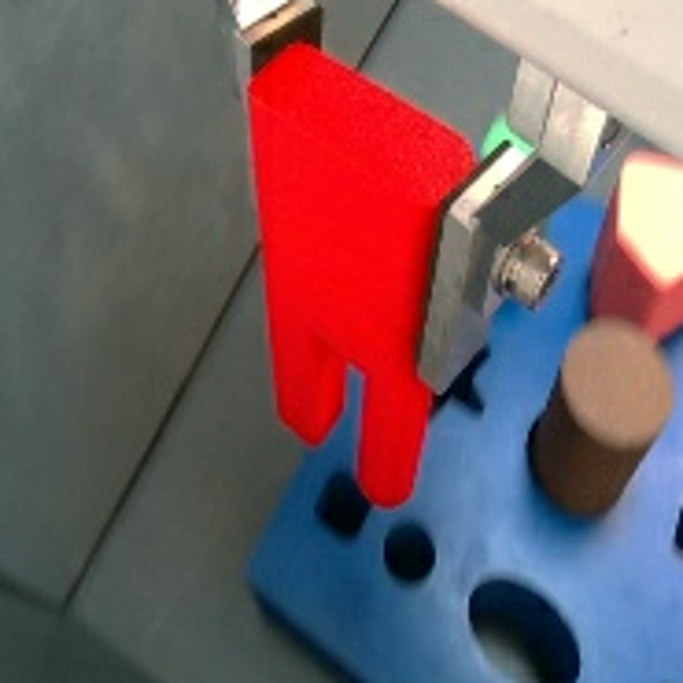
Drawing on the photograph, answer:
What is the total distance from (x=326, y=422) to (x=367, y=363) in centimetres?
4.9

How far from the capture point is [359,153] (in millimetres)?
120

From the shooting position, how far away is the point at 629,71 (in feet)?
0.21

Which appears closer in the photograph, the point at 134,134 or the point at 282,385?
the point at 282,385

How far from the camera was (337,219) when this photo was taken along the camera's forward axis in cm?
12.9

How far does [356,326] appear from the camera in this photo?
0.14 meters

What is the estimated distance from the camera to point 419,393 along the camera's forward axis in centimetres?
14.8

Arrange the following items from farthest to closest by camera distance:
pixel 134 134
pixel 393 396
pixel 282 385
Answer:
1. pixel 134 134
2. pixel 282 385
3. pixel 393 396

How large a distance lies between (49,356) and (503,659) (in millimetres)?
255

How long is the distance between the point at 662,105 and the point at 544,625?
22.4 cm

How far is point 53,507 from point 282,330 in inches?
7.58

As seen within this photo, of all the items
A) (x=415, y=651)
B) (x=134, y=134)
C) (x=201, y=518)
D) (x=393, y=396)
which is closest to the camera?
(x=393, y=396)

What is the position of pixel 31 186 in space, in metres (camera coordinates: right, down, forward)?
(-0.162, -0.061, 0.298)

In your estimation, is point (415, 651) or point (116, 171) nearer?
point (415, 651)

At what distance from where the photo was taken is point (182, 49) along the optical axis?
0.36m

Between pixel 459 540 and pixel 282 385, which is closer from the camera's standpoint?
pixel 282 385

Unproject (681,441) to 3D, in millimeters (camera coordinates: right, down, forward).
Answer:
(153, 34, 262)

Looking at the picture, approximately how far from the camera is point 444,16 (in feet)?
1.62

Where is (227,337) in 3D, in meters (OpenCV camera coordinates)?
(-0.072, -0.002, 0.363)

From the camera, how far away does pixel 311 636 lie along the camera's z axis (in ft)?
0.77

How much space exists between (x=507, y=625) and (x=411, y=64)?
1.085 feet

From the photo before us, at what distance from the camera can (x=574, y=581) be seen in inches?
9.35

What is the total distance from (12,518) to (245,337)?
15.0 centimetres
